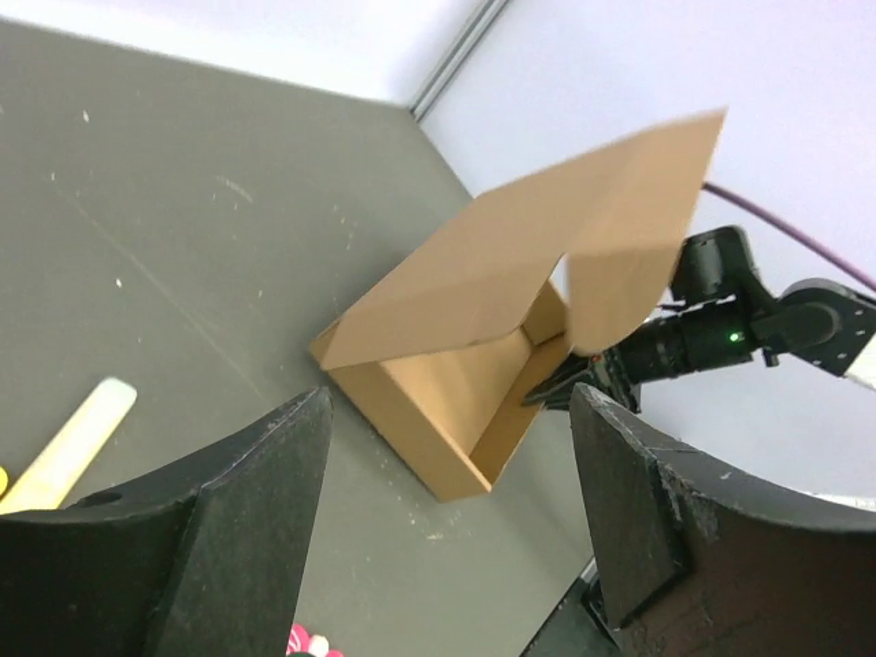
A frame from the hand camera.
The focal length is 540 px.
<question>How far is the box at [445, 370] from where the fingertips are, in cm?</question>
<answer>42 centimeters.</answer>
